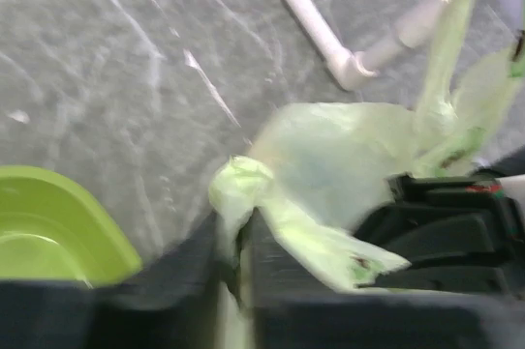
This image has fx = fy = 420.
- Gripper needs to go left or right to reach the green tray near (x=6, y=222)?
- left
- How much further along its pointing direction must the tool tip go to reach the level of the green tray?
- 88 millimetres
